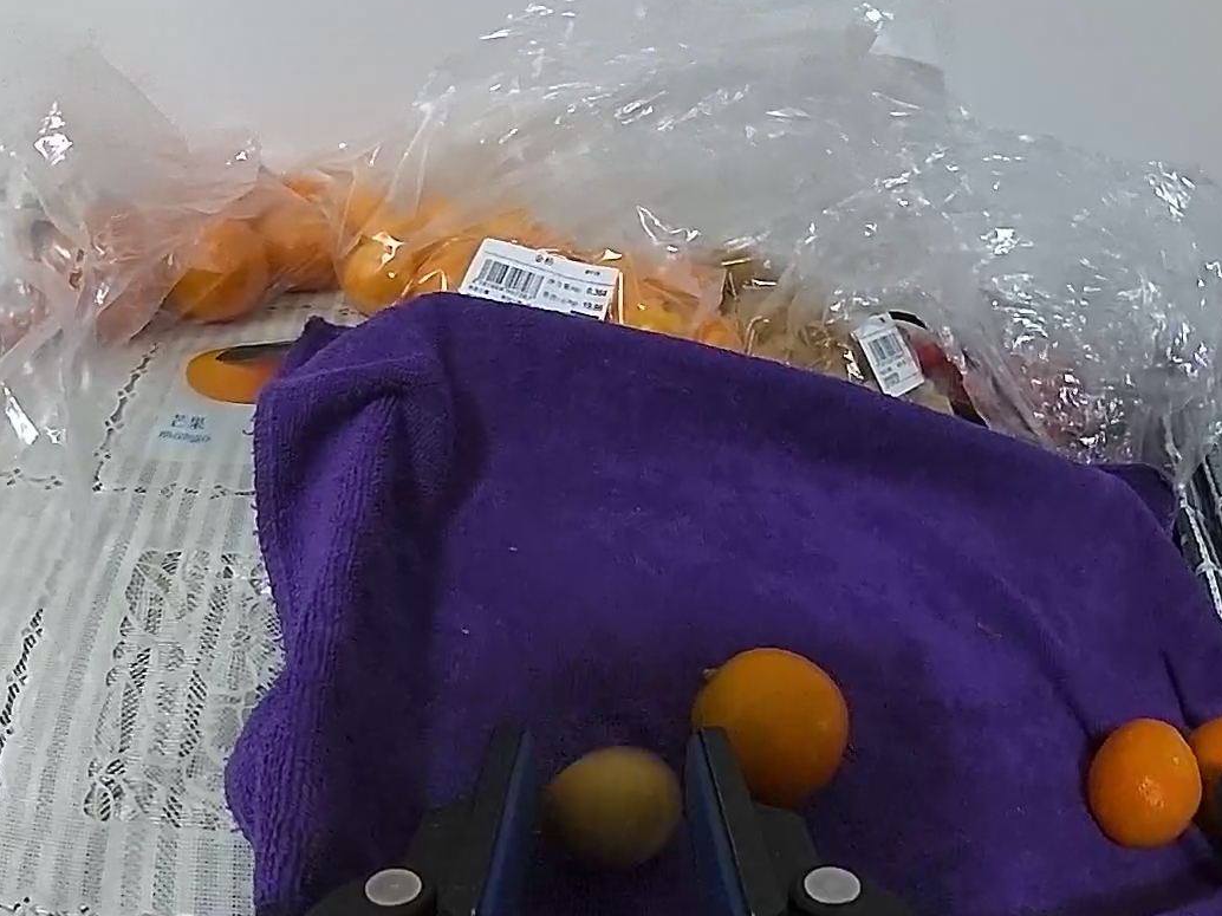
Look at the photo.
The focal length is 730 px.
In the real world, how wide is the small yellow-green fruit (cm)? Close to 2.4 cm.
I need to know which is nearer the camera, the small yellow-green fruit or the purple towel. The nearer one is the small yellow-green fruit.
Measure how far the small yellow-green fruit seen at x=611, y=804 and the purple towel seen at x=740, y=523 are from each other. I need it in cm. roughly 12.3 cm
